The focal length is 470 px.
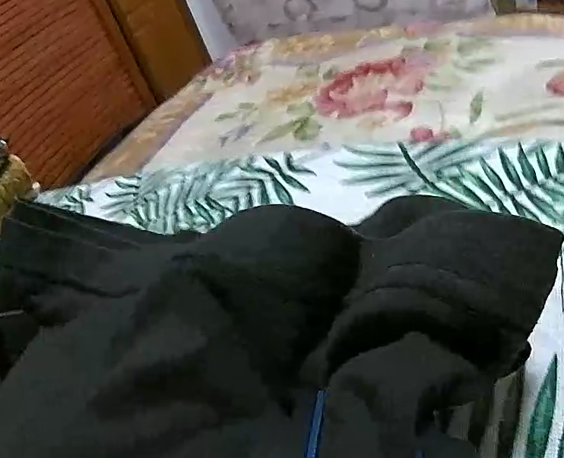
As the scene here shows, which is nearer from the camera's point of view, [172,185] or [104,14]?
[172,185]

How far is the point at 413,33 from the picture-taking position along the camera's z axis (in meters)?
1.13

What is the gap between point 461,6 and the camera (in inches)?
62.78

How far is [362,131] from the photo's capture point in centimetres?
82.1

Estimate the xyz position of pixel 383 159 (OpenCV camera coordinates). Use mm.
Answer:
(48, -34, 224)

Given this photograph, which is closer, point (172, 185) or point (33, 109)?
point (172, 185)

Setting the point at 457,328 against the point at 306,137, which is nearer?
the point at 457,328

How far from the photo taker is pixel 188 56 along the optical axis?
83.81 inches

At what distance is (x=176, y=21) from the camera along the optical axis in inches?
79.99

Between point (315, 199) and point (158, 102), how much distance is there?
4.152 ft

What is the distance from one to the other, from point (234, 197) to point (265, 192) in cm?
1.9

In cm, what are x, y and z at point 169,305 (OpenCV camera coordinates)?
(-3.4, 2.2, 14.1)

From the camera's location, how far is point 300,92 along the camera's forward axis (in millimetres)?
1043

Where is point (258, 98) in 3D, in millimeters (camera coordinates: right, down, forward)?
(-62, -305, 1092)

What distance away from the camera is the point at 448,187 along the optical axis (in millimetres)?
191

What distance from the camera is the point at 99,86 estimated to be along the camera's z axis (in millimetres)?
1184

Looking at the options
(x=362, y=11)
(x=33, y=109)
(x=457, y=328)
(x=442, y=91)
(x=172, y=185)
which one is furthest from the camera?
(x=362, y=11)

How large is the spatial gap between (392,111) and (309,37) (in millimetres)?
552

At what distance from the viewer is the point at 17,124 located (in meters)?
0.98

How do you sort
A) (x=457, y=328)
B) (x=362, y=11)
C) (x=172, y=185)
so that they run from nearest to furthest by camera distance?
1. (x=457, y=328)
2. (x=172, y=185)
3. (x=362, y=11)

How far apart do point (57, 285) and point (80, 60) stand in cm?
113.6

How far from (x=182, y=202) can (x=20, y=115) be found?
94.7 centimetres

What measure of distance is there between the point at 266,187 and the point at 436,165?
8.7 cm
